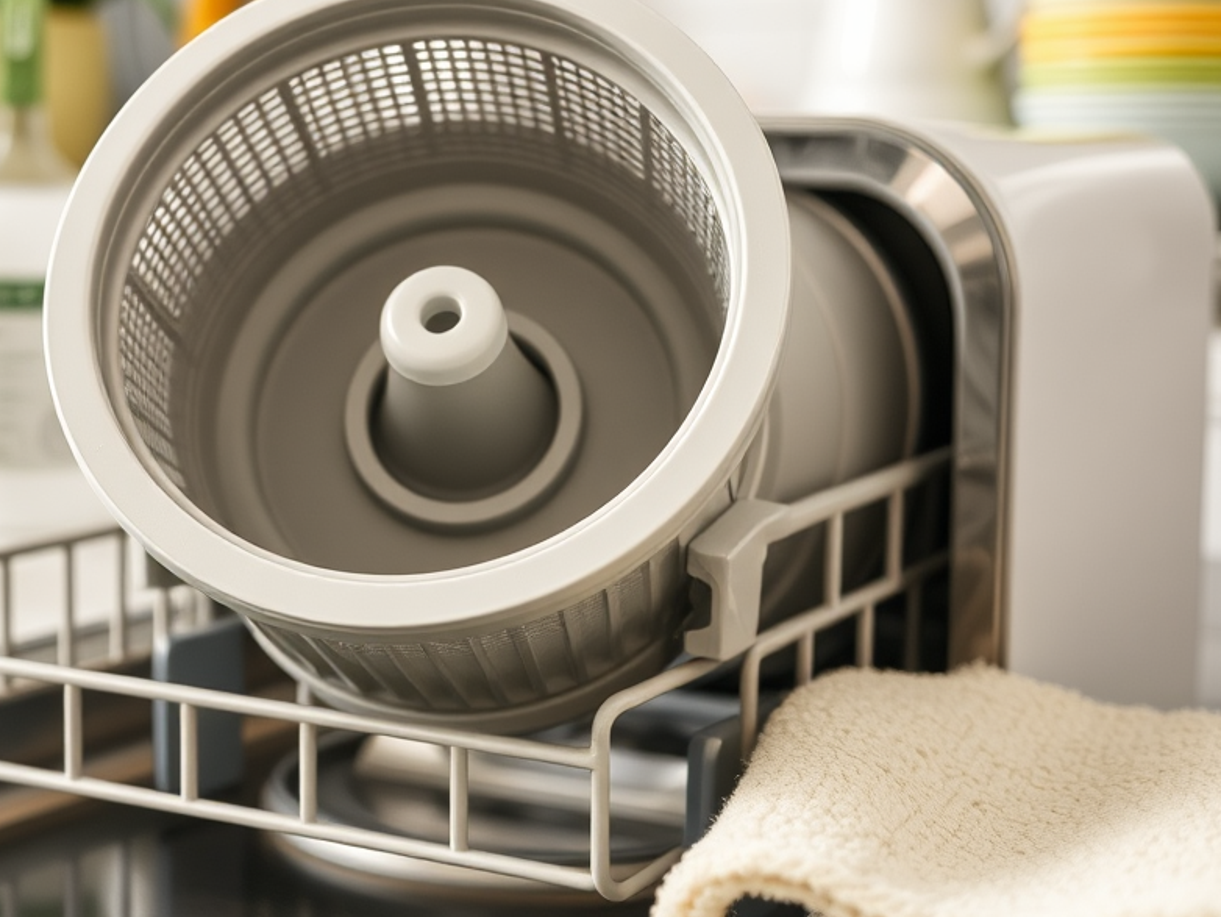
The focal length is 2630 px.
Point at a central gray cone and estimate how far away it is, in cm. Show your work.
Location: (456, 389)
Endpoints: (431, 267), (481, 497)
Size in the image = √((481 - 431)² + (497 - 267)²) = 235 px
Physical size ≈ 6.4 cm
Depth = focal length · physical size / size in the image = 2630 · 6.4 / 235 = 71.6 cm
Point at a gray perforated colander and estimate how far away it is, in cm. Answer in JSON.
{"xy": [308, 269], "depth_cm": 78.8}
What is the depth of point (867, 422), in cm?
78.6
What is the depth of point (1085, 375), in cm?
80.2
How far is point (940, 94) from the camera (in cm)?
135.1
